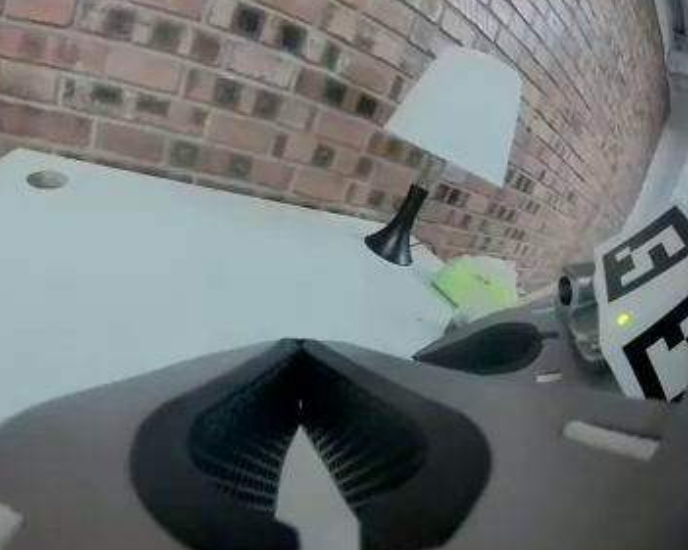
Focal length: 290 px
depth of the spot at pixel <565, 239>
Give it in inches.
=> 58.1
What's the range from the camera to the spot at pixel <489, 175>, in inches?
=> 15.5
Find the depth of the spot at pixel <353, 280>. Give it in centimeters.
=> 41.9
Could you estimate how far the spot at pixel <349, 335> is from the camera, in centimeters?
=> 32.0
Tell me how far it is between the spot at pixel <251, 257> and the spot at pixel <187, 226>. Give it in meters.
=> 0.095
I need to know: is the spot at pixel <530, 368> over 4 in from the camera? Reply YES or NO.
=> YES
